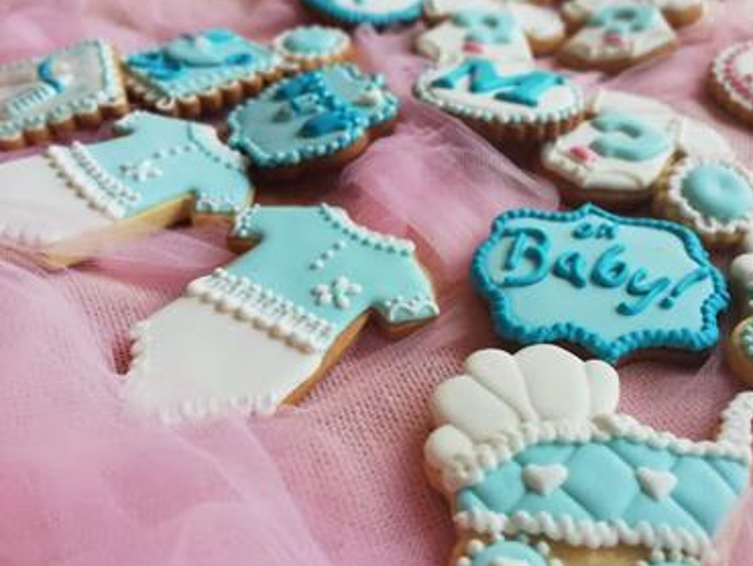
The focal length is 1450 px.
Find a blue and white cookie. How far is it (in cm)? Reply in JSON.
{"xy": [599, 284], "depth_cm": 47.7}
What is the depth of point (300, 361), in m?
0.448
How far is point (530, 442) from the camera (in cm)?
42.6
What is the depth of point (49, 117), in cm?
52.2
